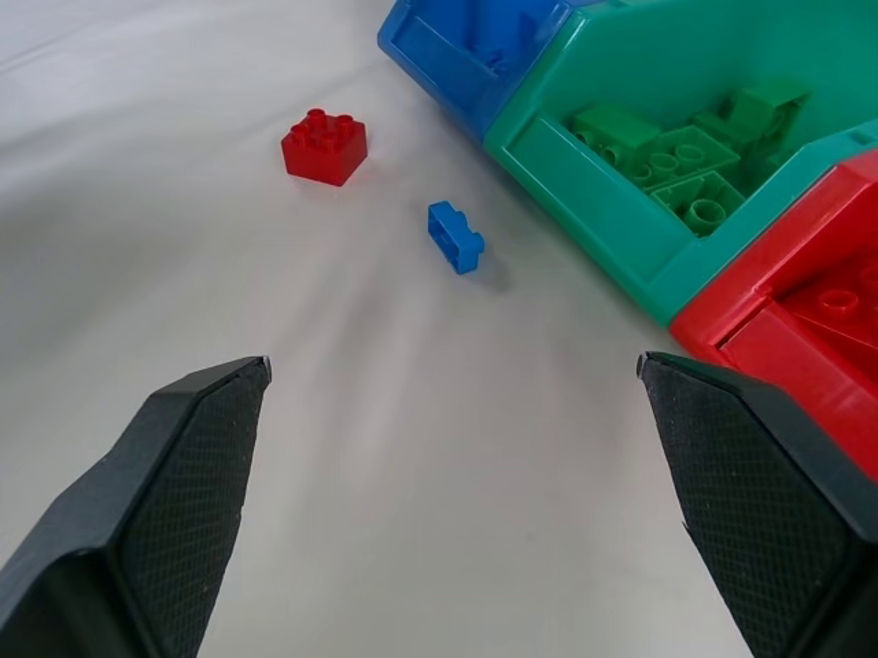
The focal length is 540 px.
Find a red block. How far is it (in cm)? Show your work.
Location: (324, 147)
Edges: (284, 137), (365, 156)
Span in the image = sqrt((365 - 284)^2 + (156 - 137)^2) = 83 px
True span ≈ 4.0 cm
Depth = focal length * true span / span in the image = 540 * 4.0 / 83 = 26.0 cm
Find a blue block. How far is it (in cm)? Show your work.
Location: (461, 246)
Edges: (434, 204), (477, 265)
Span in the image = sqrt((477 - 434)^2 + (265 - 204)^2) = 75 px
True span ≈ 3.2 cm
Depth = focal length * true span / span in the image = 540 * 3.2 / 75 = 23.0 cm
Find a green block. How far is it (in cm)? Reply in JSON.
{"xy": [705, 199], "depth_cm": 20.3}
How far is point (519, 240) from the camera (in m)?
0.239
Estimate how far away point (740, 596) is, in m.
0.072
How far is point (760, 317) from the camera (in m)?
0.160
